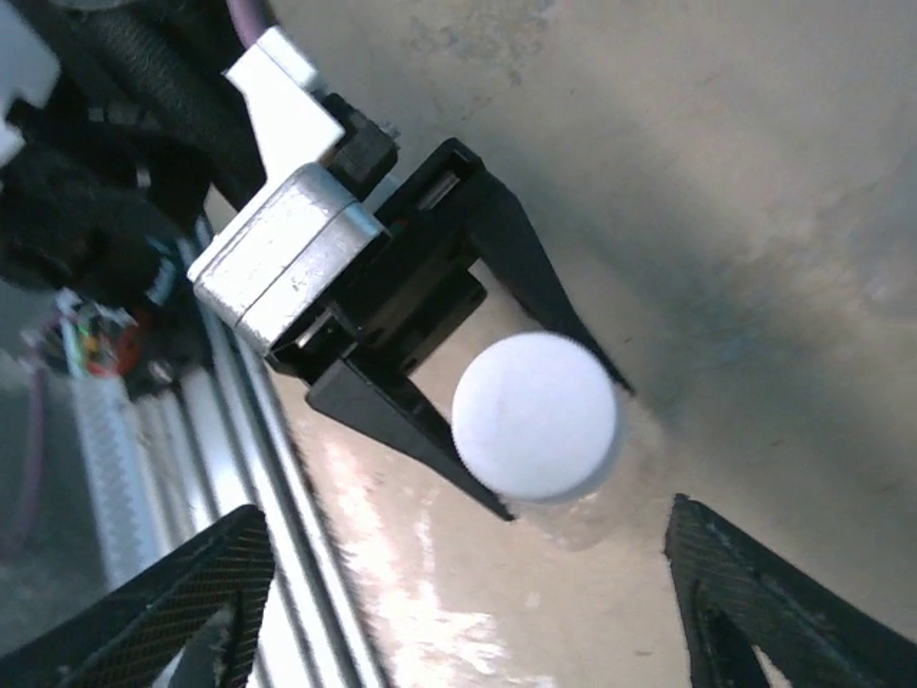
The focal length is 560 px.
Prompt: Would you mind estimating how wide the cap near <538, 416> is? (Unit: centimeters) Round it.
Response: 4 cm

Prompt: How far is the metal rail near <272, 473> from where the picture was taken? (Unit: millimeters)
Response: 372 mm

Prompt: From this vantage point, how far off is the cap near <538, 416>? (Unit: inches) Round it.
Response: 5 in

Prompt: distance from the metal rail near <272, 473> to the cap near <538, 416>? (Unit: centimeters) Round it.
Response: 29 cm

